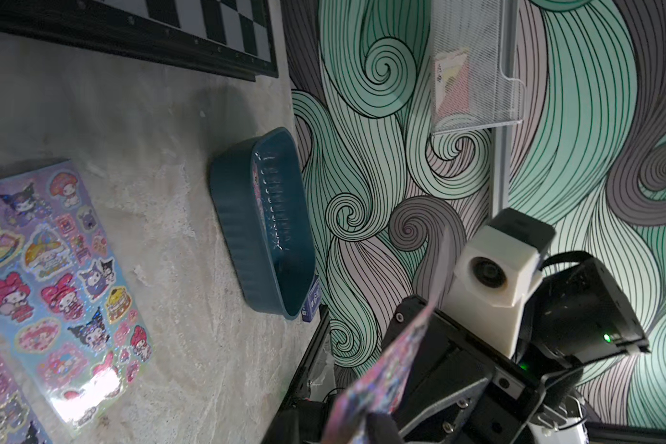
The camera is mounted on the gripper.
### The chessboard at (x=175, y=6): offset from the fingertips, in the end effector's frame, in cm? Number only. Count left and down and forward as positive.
+13.8, -13.3, +28.3

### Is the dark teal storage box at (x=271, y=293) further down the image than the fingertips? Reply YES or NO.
NO.

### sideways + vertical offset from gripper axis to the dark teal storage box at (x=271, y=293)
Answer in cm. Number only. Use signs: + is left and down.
+7.9, +16.2

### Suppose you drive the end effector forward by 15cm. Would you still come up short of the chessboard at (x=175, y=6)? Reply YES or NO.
YES.

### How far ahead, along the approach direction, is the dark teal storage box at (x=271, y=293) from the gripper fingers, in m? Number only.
0.290

